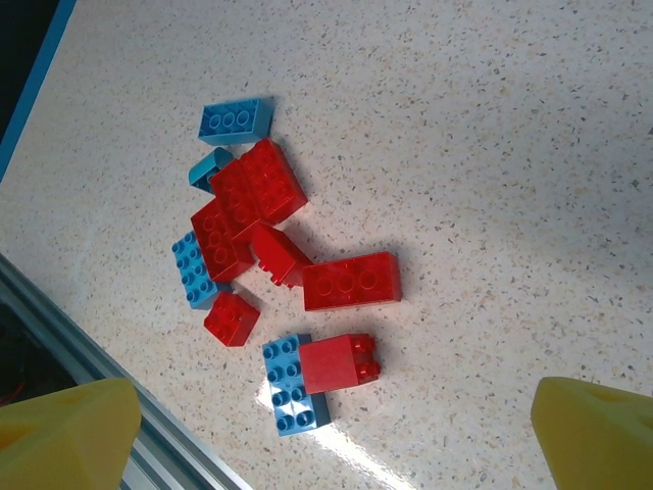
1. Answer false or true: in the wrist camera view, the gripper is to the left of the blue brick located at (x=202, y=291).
false
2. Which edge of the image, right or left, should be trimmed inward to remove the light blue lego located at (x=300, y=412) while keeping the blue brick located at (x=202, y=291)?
right
